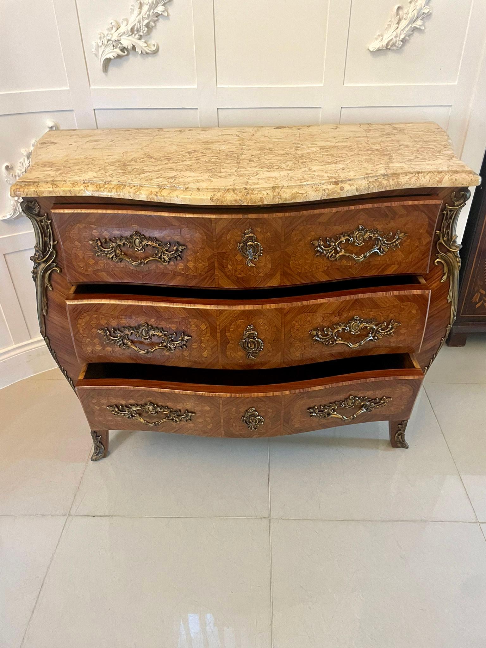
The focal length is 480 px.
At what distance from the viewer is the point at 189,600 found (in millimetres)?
1284

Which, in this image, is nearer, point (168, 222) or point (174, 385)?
point (168, 222)

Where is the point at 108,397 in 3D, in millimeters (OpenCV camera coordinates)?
(-406, 222, 1444)

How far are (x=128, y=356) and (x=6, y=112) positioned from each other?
2.93ft

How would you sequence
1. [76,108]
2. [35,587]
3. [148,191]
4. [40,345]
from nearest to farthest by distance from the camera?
[148,191], [35,587], [76,108], [40,345]

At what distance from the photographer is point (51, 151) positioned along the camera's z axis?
1.34 metres

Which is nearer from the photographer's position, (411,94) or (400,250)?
(400,250)

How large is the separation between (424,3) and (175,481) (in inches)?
65.6

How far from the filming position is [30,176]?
3.87 feet

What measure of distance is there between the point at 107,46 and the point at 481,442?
5.90 feet

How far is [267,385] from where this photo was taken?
1.42 meters

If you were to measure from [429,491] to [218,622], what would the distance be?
0.76 meters

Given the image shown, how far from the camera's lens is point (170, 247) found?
3.97 ft

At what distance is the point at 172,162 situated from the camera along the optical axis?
1243 mm

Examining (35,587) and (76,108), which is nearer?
(35,587)

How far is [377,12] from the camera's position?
1445 mm

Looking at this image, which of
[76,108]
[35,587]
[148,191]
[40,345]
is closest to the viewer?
[148,191]

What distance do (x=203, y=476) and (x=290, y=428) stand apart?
0.35 m

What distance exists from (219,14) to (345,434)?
4.71 ft

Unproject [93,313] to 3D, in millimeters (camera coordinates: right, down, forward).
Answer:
(-409, -29, 1310)

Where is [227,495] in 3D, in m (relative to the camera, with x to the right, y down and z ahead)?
(-0.05, 0.55, 1.54)

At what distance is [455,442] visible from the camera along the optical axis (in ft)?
5.57

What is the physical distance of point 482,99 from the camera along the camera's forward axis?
5.16 feet
